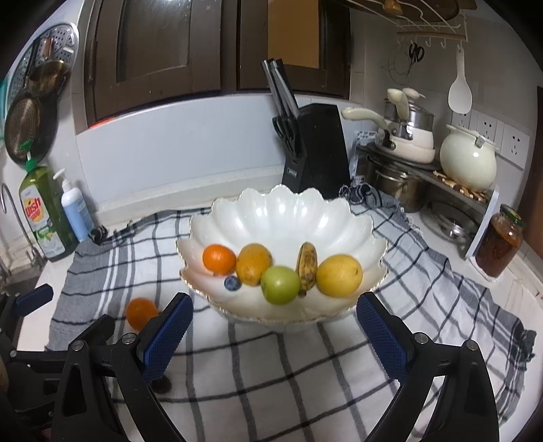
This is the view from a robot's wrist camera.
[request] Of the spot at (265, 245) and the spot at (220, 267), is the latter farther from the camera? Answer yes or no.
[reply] no
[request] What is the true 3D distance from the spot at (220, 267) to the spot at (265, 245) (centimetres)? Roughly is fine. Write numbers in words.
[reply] eleven centimetres
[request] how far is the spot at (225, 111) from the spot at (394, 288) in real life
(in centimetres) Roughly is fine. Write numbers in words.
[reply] forty-eight centimetres
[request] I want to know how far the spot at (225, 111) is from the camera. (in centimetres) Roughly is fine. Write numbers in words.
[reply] forty-one centimetres
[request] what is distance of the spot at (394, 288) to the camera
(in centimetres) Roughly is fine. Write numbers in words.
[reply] twenty-eight centimetres
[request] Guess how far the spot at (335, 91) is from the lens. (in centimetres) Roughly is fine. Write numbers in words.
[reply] fifty-two centimetres
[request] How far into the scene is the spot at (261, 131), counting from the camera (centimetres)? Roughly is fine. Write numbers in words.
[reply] forty-seven centimetres
